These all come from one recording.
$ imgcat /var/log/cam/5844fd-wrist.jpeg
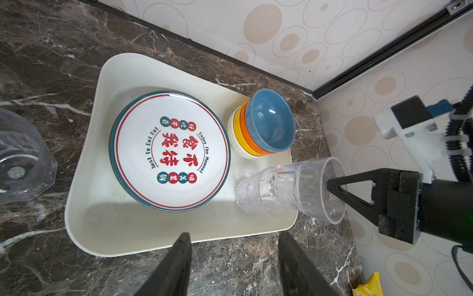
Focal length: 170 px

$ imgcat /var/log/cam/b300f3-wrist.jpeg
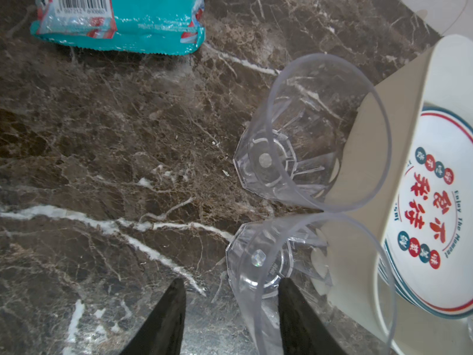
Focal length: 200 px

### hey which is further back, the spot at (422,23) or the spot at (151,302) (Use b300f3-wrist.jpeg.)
Farther: the spot at (422,23)

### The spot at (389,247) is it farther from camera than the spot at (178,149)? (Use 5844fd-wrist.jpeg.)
yes

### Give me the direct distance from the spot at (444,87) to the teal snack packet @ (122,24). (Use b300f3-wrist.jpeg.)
They're about 12.4 inches apart.

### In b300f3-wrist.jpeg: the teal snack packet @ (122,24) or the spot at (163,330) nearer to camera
The closer one is the spot at (163,330).

